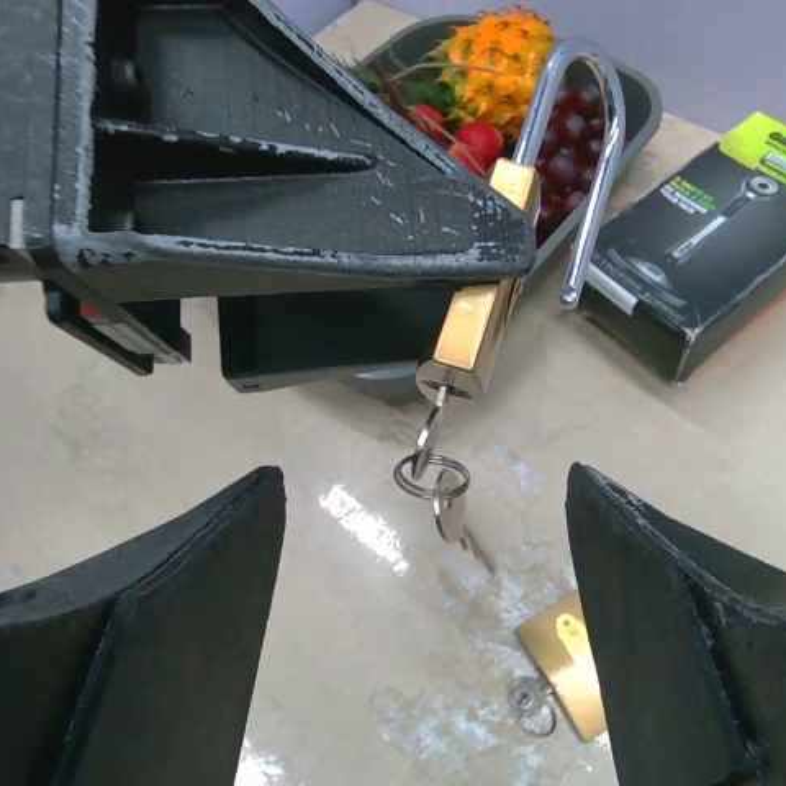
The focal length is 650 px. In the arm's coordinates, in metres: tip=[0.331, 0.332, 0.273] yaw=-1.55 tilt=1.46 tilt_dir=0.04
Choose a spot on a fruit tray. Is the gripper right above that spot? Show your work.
Fruit tray: pixel (392, 383)
Where the gripper would land: (483, 679)
Offset right in the image ~ -0.048 m
Offset up in the image ~ 0.165 m
Image right, in the arm's axes = (cos(yaw), sin(yaw)) = (cos(-1.55), sin(-1.55)) = (0.021, -1.000)
Image up, in the arm's axes = (-sin(yaw), cos(yaw)) = (1.000, 0.021)
Move = offset right * image right + offset up * image up = -0.048 * (0.021, -1.000) + 0.165 * (1.000, 0.021) = (0.164, 0.051) m
Target = tip + move = (0.331, 0.332) + (0.164, 0.051) = (0.495, 0.383) m
Distance to move = sqrt(0.164**2 + 0.051**2) = 0.172 m
Lined up (within 0.02 m)? 0.172 >= 0.02, so no
